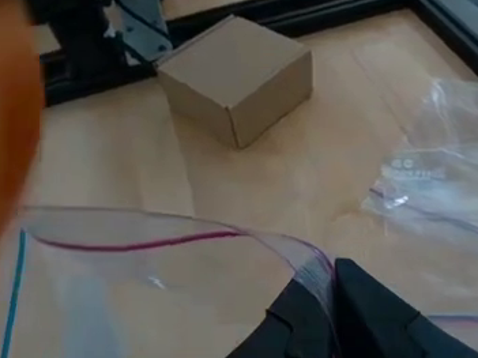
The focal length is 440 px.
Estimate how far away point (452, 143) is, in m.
0.380
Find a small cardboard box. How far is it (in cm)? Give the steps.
Pixel: (236, 78)
Edge pixels: (186, 116), (286, 37)
Apparent span = √((286 - 186)² + (116 - 37)²) = 127 px
Actual span ≈ 12.1 cm
Distance = focal length · actual span / apparent span = 440 · 12.1 / 127 = 41.9 cm
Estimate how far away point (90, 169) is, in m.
0.411
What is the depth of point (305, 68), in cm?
41.3
